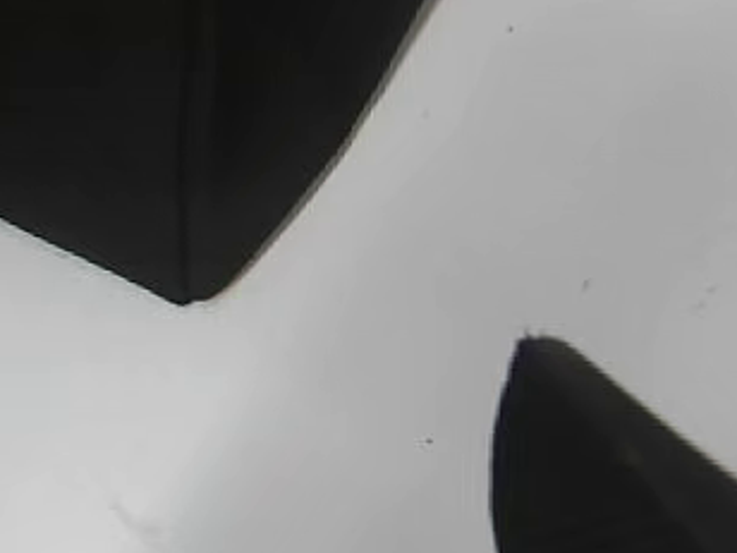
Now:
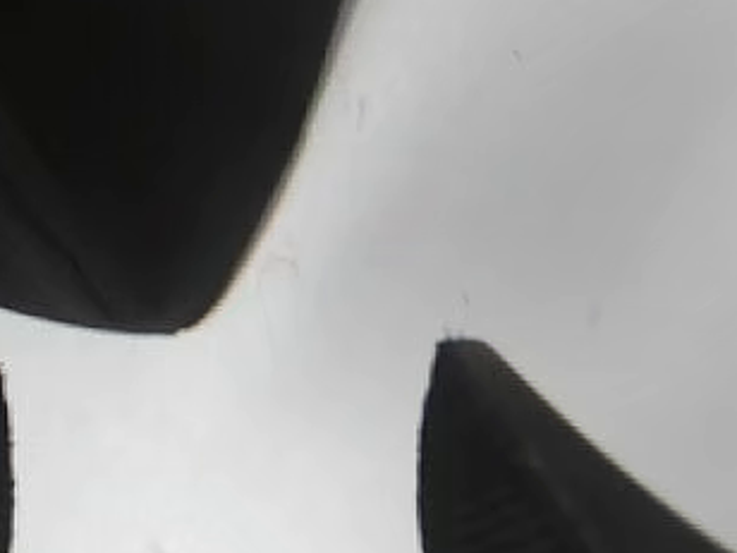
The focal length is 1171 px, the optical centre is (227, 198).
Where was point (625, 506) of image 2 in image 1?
on the gripper
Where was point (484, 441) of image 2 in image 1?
on the gripper
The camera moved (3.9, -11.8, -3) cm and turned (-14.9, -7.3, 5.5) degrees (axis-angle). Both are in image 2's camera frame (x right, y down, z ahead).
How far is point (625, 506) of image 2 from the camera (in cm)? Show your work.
Match in image 1: it moves with the camera, so can't triangulate
Depth ~ 8.8 cm
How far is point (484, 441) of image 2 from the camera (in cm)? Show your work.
Match in image 1: it moves with the camera, so can't triangulate
Depth ~ 9.7 cm
